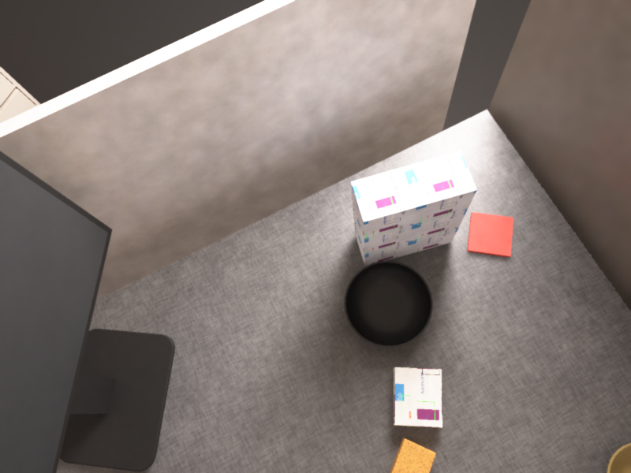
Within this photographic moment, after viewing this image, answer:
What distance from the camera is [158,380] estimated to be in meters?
0.88

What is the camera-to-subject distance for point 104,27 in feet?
7.30

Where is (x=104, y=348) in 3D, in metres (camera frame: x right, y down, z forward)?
(-0.367, 0.194, 0.907)

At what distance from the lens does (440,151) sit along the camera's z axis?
0.97 metres

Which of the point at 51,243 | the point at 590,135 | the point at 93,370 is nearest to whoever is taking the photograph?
the point at 51,243

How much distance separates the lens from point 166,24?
2197 mm

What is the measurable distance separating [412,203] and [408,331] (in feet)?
0.84

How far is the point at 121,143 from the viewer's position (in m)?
0.79

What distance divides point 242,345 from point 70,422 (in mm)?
311

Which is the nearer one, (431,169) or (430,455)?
(431,169)

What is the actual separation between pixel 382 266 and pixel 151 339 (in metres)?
0.42

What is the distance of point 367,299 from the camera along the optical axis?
0.89 meters

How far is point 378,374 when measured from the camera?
85.7cm

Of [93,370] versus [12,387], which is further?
[93,370]

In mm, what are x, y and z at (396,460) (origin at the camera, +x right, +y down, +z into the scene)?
(121, 336, 780)

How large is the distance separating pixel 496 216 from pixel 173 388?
631 mm

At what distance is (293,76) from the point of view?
830 millimetres
